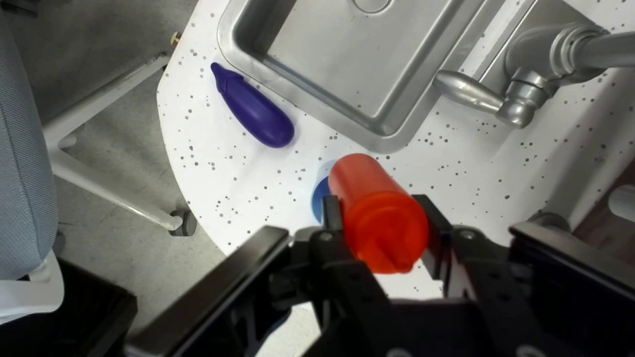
<question>If the picture loses rows of pixels from its top, does the red toy bottle @ column 379, row 217 outlast the purple eggplant?</question>
<answer>Yes.</answer>
<question>In the picture, if the faucet slid a little to the left, would the sideways gap between the faucet and the red toy bottle @ column 379, row 217 widen?</question>
<answer>No.</answer>
<question>Would tapping the faucet from the right move it closer to the middle of the image?</question>
<answer>Yes.</answer>
<question>If the faucet and the red toy bottle @ column 379, row 217 were towed in a line straight toward the camera, would the faucet be in front?</question>
<answer>No.</answer>
<question>If the wrist camera were rolled a full turn about its viewing axis before the shot, which side of the purple eggplant would the red toy bottle @ column 379, row 217 appear on, right or left?</question>
<answer>Right.</answer>
